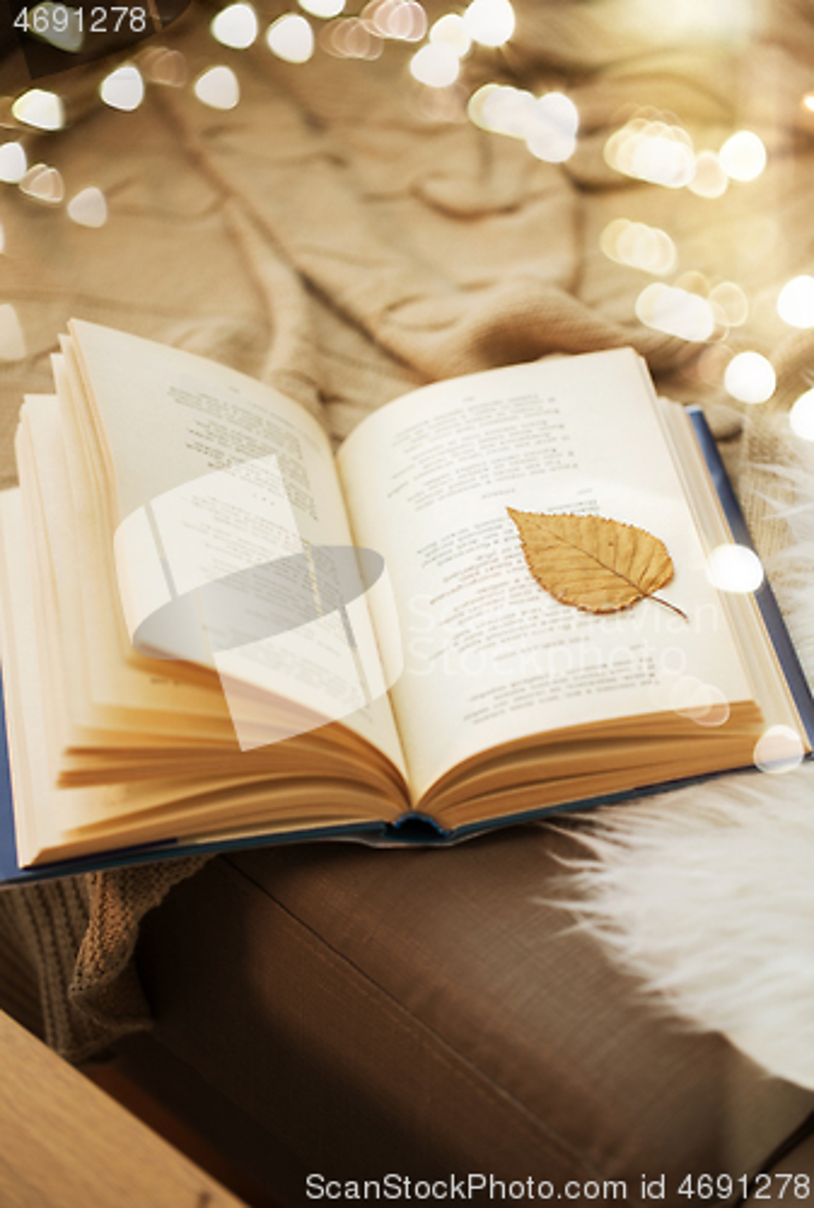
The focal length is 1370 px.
Comparing pixel column 131, row 832 with pixel column 583, row 160, the object at greater depth is pixel column 583, row 160.
In this image, the depth of the book page at column 489, row 583 is roughly 540 mm.
The distance of pixel column 407, row 711 from the book page at column 489, row 583 is about 60 mm.
Measured from the camera, pixel column 407, row 711 is 531 mm away.
A straight line from pixel column 583, row 160 to pixel column 192, row 757 would be 475 mm long.
Pixel column 192, row 757 lies at roughly 487 mm from the camera.
